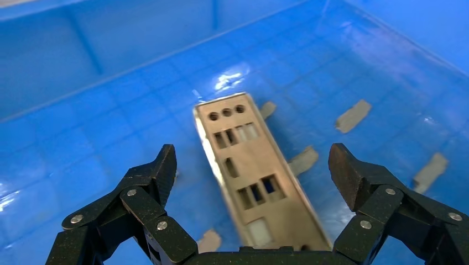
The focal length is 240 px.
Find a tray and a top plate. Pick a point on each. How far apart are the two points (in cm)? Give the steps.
Tray: at (83, 83), depth ≈ 20.1 cm
Top plate: at (249, 159), depth ≈ 16.4 cm
Difference across the image ≈ 15.1 cm
Depth difference = 20.1 - 16.4 = 3.7 cm
Distance = √(difference across the image² + depth difference²) = √(15.1² + 3.7²) = 15.5 cm
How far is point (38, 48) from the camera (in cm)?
16.6
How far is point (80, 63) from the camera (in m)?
0.19
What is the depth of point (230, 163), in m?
0.17
